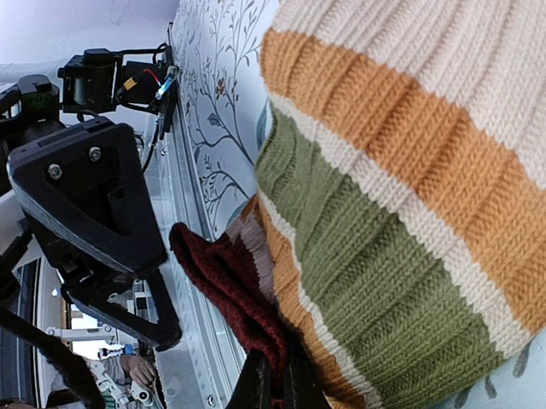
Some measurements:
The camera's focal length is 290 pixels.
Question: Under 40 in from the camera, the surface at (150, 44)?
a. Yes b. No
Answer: a

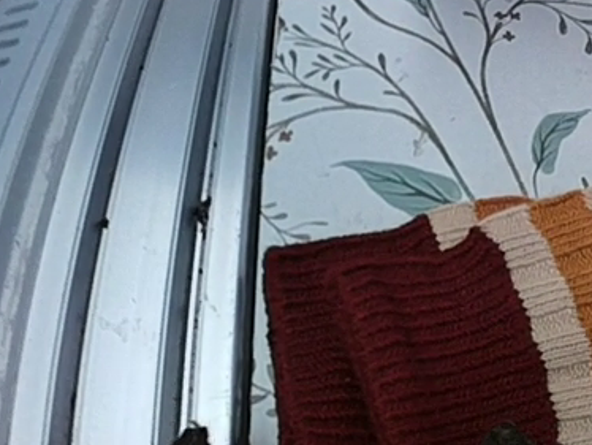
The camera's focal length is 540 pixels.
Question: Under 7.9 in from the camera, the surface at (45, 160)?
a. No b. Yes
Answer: b

